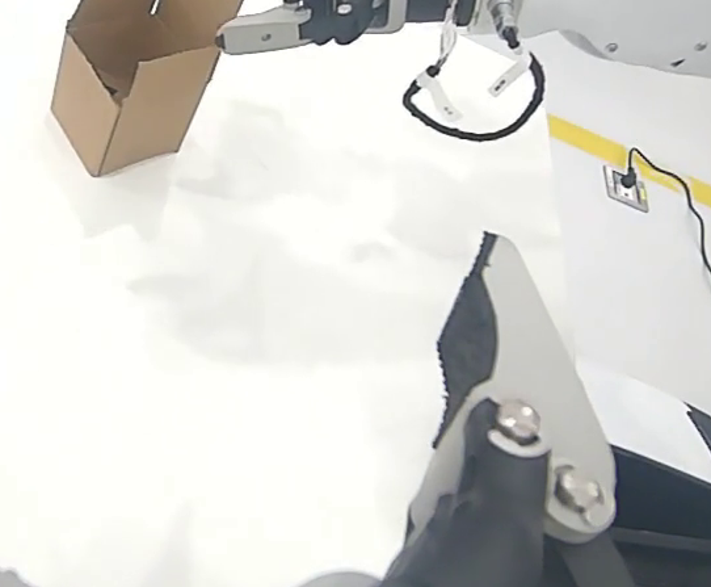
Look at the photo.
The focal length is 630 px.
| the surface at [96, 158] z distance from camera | 44 cm |
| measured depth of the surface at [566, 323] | 62 cm |
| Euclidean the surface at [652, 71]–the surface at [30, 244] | 239 cm |
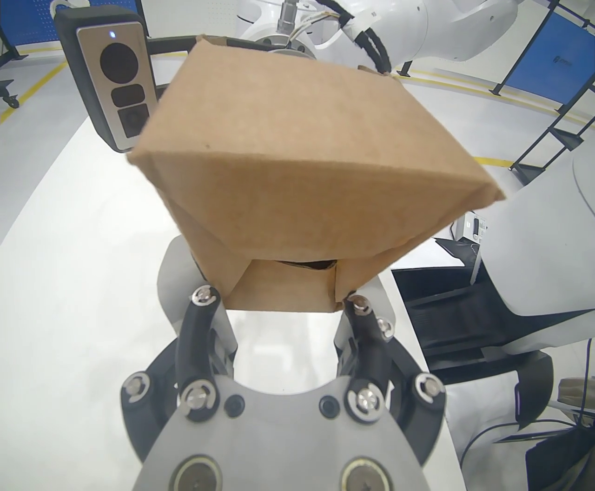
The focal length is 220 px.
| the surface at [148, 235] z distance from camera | 33 cm |
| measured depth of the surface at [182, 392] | 6 cm |
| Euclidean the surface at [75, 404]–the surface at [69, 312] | 11 cm |
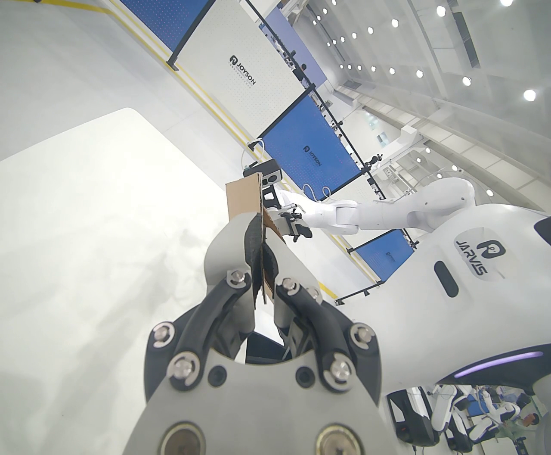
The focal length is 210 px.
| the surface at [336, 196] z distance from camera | 357 cm |
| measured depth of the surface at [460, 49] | 348 cm |
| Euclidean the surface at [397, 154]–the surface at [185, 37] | 575 cm |
